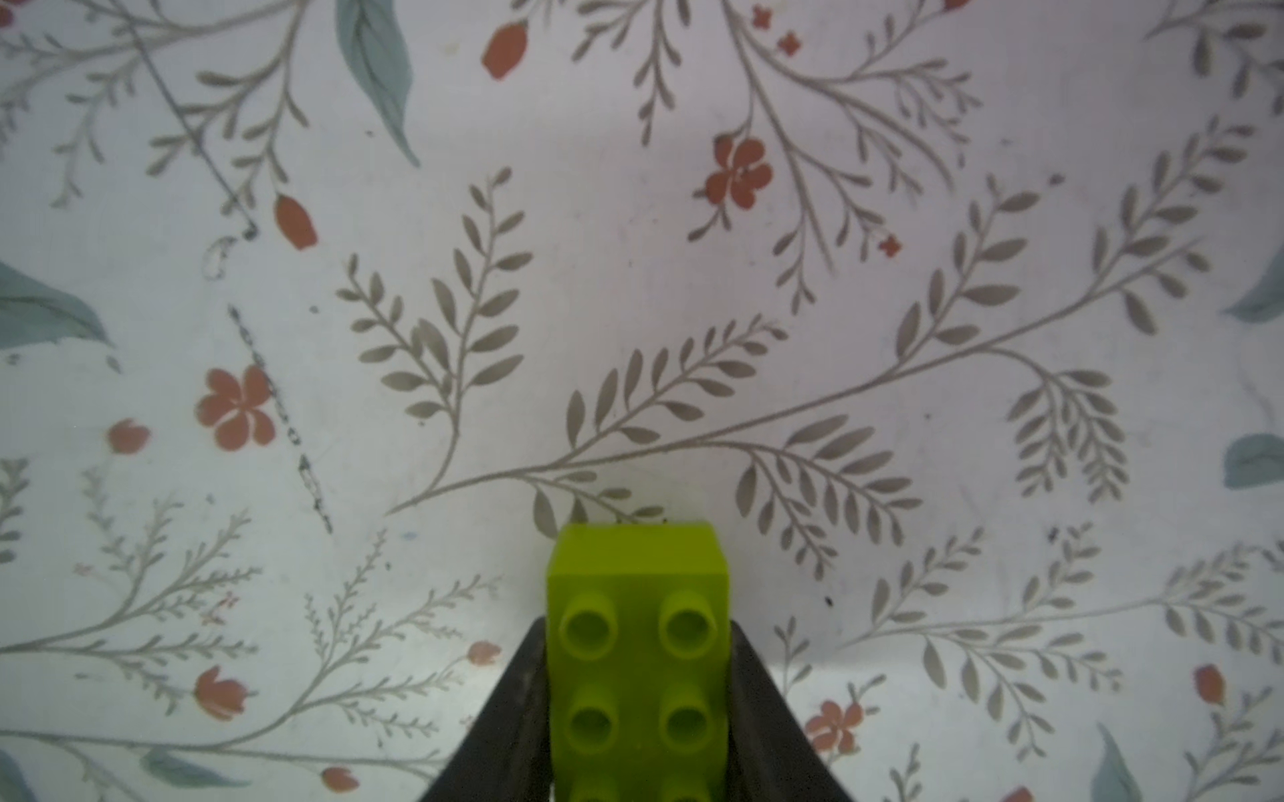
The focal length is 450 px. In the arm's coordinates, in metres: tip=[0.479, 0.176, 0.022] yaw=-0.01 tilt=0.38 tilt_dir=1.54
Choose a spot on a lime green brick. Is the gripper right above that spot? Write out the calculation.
Lime green brick: at (640, 667)
Where the gripper would land: (640, 648)
Offset right in the image ≈ 0.000 m
Offset up in the image ≈ 0.008 m (measured in the arm's xy plane; from this camera angle, the point appears below the landing spot)
Image right, in the arm's axes = (cos(yaw), sin(yaw)) = (cos(-0.01), sin(-0.01)) = (1.000, -0.010)
Image up, in the arm's axes = (-sin(yaw), cos(yaw)) = (0.010, 1.000)
Move = offset right × image right + offset up × image up = 0.000 × (1.000, -0.010) + 0.008 × (0.010, 1.000) = (0.000, 0.008) m
Goal = tip + move = (0.479, 0.176) + (0.000, 0.008) = (0.479, 0.184) m
Distance to move = √(0.000² + 0.008²) = 0.008 m
Lined up (within 0.02 m)? 0.008 < 0.02, so yes
